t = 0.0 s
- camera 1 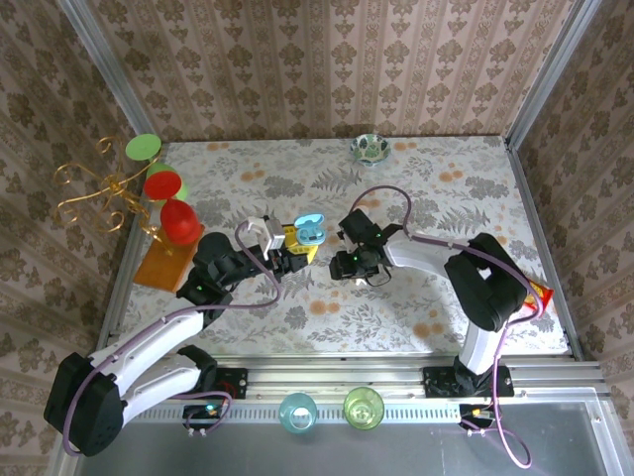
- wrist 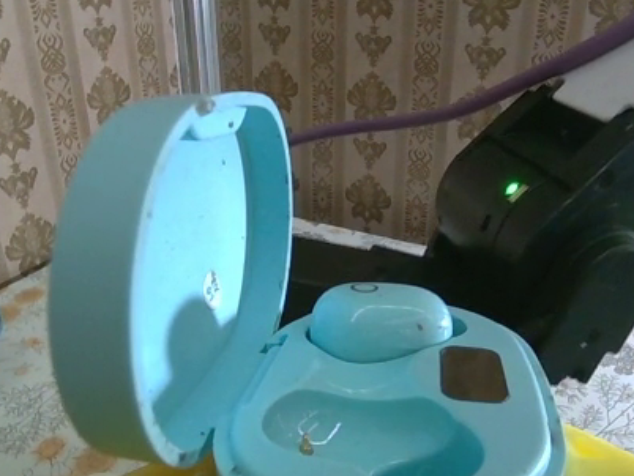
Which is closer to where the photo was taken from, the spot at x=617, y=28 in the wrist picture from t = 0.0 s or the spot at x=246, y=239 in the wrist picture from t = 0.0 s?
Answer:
The spot at x=246, y=239 in the wrist picture from t = 0.0 s.
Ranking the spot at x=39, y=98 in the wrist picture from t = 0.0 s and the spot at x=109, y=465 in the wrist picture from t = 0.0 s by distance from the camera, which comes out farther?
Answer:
The spot at x=39, y=98 in the wrist picture from t = 0.0 s.
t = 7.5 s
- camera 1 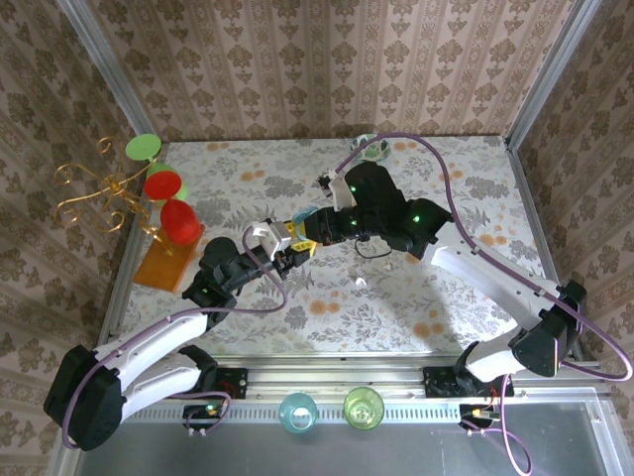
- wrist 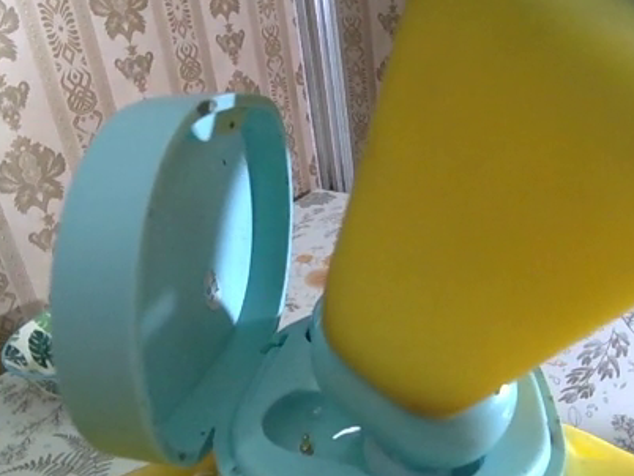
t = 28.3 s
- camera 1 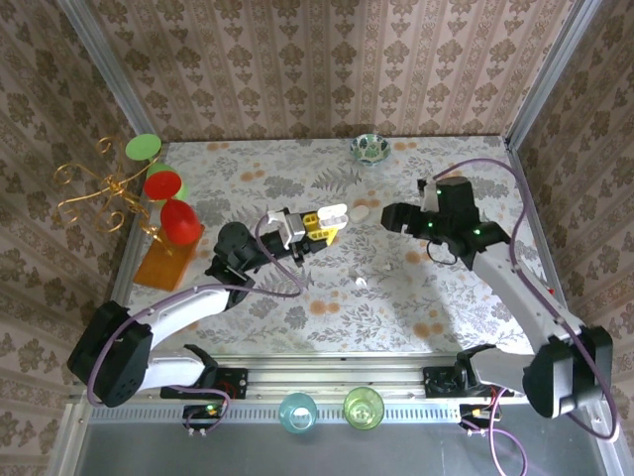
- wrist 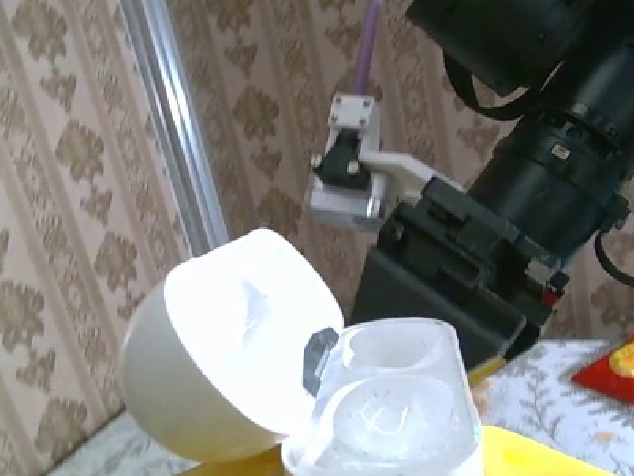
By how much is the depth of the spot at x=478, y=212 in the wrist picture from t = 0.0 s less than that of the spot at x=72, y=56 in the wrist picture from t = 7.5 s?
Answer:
0.406 m.
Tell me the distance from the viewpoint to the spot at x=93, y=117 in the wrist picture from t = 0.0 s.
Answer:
0.763 m.
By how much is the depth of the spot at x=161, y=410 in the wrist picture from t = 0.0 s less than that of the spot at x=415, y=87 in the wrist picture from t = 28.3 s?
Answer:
0.624 m.
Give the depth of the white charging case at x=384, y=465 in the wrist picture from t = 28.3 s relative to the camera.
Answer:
0.057 m.
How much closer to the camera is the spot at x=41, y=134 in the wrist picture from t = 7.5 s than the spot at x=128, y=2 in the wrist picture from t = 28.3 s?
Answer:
0.179 m.
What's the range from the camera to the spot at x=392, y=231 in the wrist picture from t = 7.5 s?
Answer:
0.048 m.
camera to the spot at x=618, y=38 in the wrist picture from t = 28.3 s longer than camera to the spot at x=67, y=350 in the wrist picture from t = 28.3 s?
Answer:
No.
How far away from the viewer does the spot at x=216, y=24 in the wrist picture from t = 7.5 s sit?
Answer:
0.747 m.
